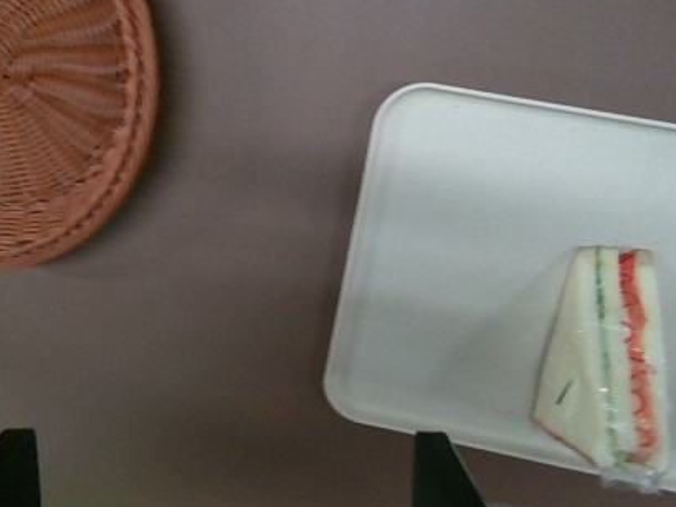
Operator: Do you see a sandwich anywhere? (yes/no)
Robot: yes
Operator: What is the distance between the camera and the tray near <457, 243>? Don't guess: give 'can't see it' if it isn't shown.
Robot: 18.5 in
